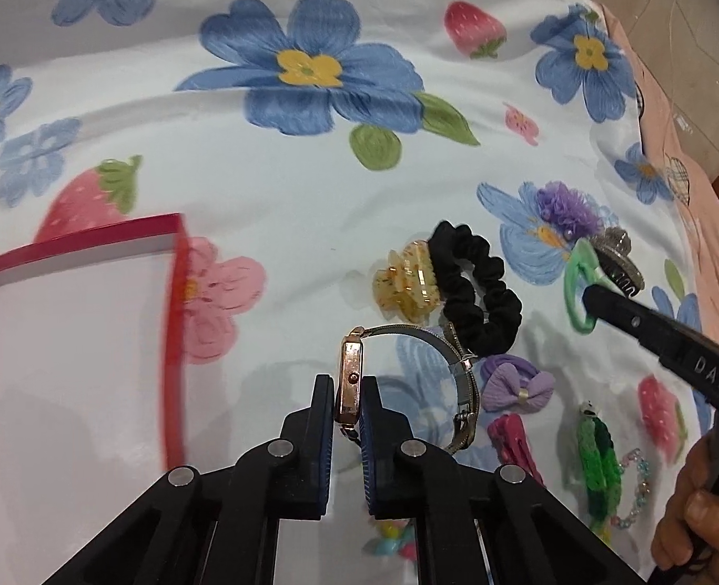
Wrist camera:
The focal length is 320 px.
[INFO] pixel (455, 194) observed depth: 261 mm
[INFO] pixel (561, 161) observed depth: 403 mm
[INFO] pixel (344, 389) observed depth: 111 mm
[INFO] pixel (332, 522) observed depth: 122 mm
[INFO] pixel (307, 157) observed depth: 236 mm
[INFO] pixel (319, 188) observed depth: 222 mm
